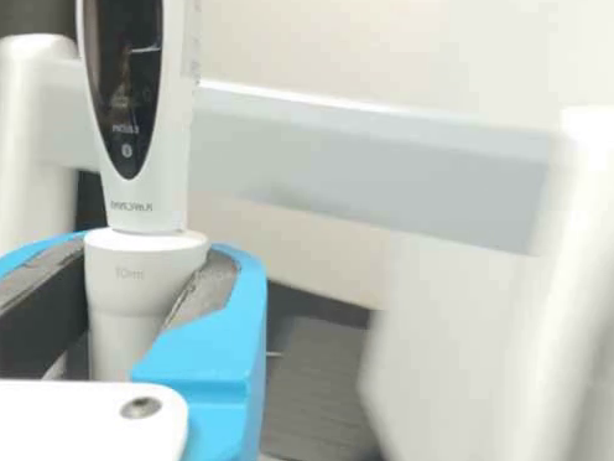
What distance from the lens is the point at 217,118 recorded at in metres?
0.249

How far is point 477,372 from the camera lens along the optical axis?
361 millimetres

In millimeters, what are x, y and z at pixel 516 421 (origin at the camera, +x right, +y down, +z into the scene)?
(86, 78, 225)

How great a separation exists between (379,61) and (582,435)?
83.5 centimetres

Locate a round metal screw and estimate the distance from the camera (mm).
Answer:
(141,408), 70 mm

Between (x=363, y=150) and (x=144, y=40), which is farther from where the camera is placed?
(x=363, y=150)

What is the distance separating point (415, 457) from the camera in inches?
17.70

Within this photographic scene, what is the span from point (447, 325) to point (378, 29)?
0.730 meters

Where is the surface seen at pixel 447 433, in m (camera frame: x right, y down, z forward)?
(0.102, 0.146, 0.397)

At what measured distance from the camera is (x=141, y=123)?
11.0 cm

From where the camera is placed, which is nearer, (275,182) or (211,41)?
(275,182)

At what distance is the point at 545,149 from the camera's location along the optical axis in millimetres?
212

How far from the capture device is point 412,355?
1.538ft

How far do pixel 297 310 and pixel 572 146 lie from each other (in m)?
0.907

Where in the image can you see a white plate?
[58,446]

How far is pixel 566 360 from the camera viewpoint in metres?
0.218

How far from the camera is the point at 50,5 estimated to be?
968 millimetres

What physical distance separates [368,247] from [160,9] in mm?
1003

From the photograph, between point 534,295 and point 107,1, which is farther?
point 534,295
